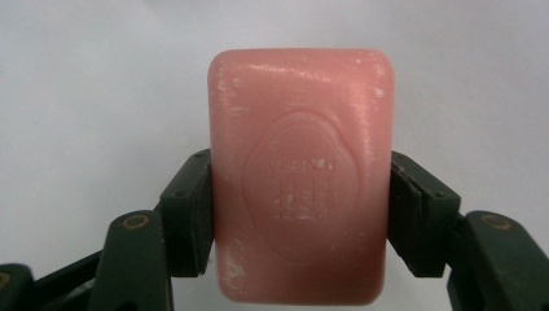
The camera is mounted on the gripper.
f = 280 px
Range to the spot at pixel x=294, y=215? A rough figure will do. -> 8 cm
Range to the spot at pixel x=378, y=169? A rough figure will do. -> 8 cm
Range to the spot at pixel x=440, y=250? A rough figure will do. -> 7 cm
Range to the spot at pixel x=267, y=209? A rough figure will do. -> 8 cm
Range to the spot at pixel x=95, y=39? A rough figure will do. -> 14 cm
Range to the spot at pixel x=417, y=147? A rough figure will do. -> 13 cm
